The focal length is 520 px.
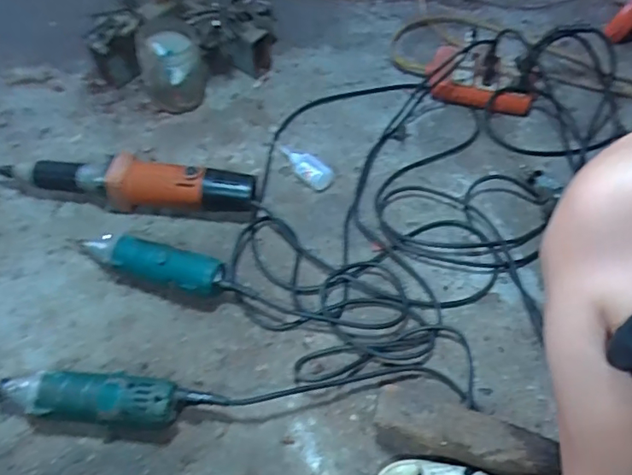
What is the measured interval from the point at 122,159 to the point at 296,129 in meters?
0.288

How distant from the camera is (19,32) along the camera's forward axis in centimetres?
99.2

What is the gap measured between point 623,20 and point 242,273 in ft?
2.667

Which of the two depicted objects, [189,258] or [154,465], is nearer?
[154,465]

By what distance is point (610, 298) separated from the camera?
27.3 centimetres

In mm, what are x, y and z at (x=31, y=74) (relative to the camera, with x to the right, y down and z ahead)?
(-508, -290, 926)

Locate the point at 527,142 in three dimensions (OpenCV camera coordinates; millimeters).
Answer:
(338, -152, 831)

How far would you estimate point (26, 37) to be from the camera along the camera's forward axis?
0.987 meters

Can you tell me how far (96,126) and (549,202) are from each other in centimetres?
71.1

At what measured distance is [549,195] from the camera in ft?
2.363

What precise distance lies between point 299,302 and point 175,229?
214 millimetres

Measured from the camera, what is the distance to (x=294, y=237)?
724 mm

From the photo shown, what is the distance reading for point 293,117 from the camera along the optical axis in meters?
0.878

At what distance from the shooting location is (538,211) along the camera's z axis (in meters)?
0.758

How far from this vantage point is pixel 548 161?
815 millimetres

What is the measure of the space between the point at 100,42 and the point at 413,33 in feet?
1.815

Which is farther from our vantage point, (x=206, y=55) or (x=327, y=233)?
(x=206, y=55)

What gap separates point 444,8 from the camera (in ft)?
3.426

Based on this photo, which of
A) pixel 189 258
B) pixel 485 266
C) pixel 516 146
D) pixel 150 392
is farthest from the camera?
pixel 516 146

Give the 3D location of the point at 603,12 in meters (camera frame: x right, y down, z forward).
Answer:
(0.549, -0.430, 0.991)

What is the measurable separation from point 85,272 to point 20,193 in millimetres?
190

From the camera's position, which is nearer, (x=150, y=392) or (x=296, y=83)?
(x=150, y=392)

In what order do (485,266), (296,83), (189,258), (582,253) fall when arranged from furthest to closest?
(296,83) > (485,266) > (189,258) > (582,253)
